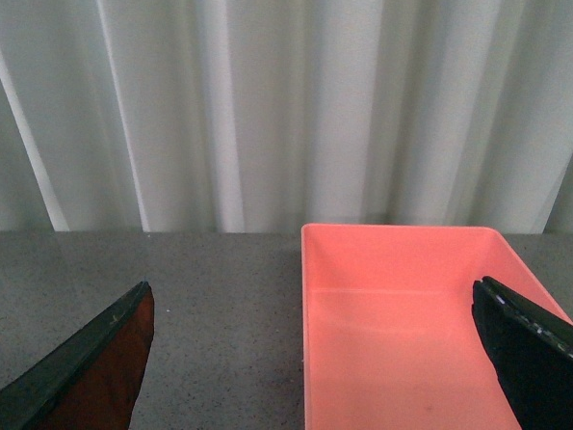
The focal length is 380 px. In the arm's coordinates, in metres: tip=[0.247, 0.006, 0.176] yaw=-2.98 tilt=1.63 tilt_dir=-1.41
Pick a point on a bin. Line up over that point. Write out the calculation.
Bin: at (400, 334)
Going straight down, the gripper lands: below the picture
Gap right in the picture ≈ 0.141 m
Gap up in the picture ≈ 0.268 m
Picture right, in the arm's axes = (cos(yaw), sin(yaw)) = (cos(-2.98), sin(-2.98)) = (-0.987, -0.161)
Picture up, in the arm's axes = (-sin(yaw), cos(yaw)) = (0.161, -0.987)
Move = gap right · picture right + gap up · picture up = 0.141 · (-0.987, -0.161) + 0.268 · (0.161, -0.987) = (-0.096, -0.287) m
Target = tip + move = (0.247, 0.006) + (-0.096, -0.287) = (0.151, -0.281) m
Length of the move = √((-0.096)² + (-0.287)²) = 0.303 m
Lined up already (within 0.02 m)? 0.303 ≥ 0.02, so no
